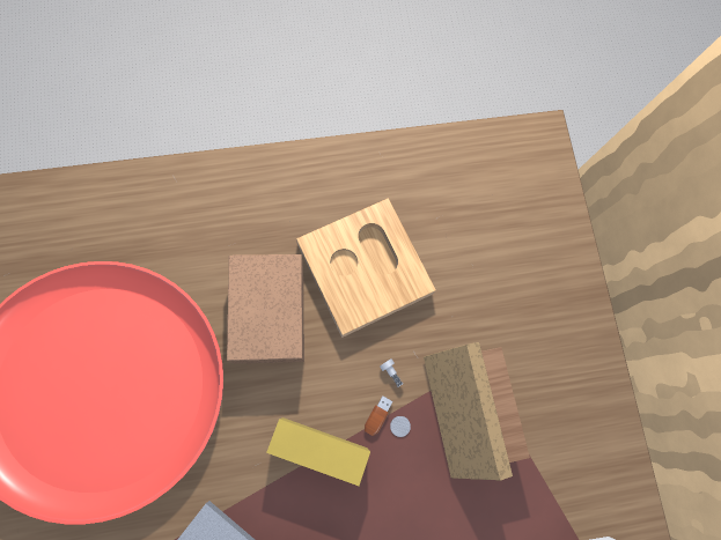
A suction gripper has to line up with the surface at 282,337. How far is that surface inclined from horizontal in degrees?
0°.
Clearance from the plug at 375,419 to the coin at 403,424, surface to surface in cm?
0.7cm.
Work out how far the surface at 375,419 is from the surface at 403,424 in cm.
3.1cm.
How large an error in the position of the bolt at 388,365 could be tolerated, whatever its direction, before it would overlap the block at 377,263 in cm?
4.3cm.
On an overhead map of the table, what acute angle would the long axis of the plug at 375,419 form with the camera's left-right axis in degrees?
61°.
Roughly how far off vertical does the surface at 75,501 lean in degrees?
63°.
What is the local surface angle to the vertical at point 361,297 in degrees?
90°.
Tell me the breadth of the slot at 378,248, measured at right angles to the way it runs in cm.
3.0cm.
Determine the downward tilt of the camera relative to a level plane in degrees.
76°.
